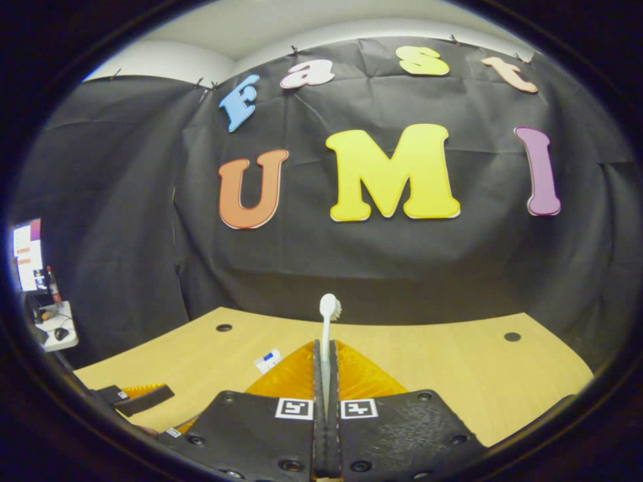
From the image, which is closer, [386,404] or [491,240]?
[386,404]

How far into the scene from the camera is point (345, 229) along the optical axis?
600 millimetres

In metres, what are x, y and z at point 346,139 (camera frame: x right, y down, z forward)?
(0.074, -0.355, 0.589)

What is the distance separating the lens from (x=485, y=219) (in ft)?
1.444

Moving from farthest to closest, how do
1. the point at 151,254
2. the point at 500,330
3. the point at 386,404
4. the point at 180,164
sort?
the point at 180,164 > the point at 151,254 > the point at 500,330 > the point at 386,404

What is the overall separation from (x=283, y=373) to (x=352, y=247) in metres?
0.514

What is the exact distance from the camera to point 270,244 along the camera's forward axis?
67.5 centimetres

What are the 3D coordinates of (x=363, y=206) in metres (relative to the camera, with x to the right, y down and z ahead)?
(0.115, -0.109, 0.580)

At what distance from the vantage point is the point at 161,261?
67.0 cm

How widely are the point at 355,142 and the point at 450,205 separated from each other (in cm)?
34.2

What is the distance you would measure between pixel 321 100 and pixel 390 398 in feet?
2.813

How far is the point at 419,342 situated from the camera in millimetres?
462

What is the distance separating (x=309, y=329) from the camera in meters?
0.601

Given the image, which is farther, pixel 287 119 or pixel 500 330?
pixel 287 119

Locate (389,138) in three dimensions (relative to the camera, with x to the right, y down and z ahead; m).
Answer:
(0.195, -0.341, 0.539)

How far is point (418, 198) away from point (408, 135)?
0.219 metres

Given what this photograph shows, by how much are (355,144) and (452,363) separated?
2.342ft

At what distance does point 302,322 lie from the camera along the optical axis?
0.647 metres

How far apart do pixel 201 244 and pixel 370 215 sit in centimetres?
64.4

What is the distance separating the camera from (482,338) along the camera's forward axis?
397 millimetres

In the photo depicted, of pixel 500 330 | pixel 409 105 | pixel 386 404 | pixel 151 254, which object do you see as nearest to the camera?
pixel 386 404

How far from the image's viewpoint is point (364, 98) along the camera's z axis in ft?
1.837

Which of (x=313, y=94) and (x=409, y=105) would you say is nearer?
(x=409, y=105)
